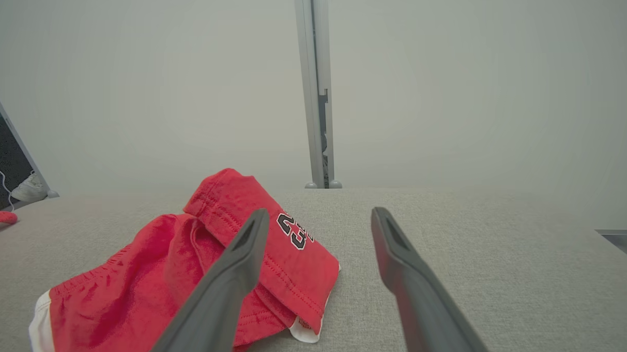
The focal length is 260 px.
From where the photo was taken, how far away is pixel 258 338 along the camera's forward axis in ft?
0.577

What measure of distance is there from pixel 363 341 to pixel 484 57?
66.9cm

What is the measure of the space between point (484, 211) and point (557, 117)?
18.90 inches

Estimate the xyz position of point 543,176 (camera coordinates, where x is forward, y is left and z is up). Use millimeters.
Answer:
(680, -635, -1)

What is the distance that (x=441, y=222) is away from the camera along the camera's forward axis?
0.338 m

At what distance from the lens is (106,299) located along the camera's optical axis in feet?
0.681

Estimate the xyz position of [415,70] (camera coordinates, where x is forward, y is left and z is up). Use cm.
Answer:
(62.3, -24.5, 25.4)

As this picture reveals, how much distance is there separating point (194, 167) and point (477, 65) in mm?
814

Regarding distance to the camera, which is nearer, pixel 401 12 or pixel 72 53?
pixel 401 12

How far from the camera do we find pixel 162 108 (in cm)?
73.1

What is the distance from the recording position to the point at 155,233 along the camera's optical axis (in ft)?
0.845

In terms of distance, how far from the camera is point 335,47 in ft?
2.064

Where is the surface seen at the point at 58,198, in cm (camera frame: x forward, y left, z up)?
(53.7, 55.4, -4.9)

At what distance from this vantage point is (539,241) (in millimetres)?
293

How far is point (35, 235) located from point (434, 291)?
1.859 ft

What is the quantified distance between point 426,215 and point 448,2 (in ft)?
1.624

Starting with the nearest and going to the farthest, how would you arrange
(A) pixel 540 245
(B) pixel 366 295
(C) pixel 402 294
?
(C) pixel 402 294, (B) pixel 366 295, (A) pixel 540 245

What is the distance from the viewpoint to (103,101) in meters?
0.741

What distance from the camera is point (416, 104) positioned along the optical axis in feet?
2.149

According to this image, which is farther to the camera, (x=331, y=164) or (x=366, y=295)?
(x=331, y=164)

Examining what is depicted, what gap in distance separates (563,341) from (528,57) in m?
0.634

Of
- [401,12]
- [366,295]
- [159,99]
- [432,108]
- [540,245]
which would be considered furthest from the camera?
[159,99]

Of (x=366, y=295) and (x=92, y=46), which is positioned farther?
(x=92, y=46)
